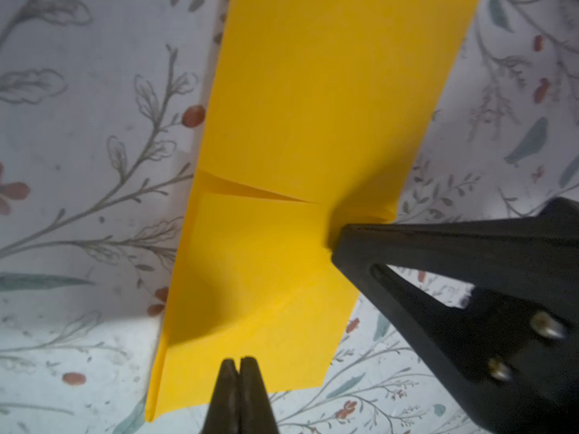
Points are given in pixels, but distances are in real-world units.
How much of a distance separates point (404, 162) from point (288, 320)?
0.09 meters

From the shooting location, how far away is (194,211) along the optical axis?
9.0 centimetres

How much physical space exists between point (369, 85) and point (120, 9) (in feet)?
0.28

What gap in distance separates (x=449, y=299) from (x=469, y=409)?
9.5 cm

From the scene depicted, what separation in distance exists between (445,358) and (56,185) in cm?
14.2

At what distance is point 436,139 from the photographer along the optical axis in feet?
0.46

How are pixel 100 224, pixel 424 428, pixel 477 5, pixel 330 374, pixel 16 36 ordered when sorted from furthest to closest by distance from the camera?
pixel 424 428
pixel 330 374
pixel 477 5
pixel 100 224
pixel 16 36

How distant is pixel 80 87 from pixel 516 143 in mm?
204

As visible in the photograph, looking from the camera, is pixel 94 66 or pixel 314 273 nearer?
pixel 94 66

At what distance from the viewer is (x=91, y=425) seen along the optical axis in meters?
0.10

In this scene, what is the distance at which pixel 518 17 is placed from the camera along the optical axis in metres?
0.14

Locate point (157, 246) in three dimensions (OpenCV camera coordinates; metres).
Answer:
(-0.046, 0.009, 0.088)

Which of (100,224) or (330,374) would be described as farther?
(330,374)

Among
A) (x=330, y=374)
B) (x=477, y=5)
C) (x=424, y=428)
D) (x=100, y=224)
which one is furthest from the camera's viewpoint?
(x=424, y=428)

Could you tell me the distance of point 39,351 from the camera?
0.256ft

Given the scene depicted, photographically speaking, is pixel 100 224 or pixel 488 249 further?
pixel 488 249

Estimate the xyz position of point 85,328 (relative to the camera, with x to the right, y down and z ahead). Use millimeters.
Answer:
(-71, 37, 84)

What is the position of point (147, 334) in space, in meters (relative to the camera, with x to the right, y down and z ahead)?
(-0.055, 0.043, 0.096)

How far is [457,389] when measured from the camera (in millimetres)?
110

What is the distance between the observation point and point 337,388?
170 millimetres

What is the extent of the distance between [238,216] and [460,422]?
31.4 cm

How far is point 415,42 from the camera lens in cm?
11.5

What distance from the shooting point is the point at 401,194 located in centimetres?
14.0
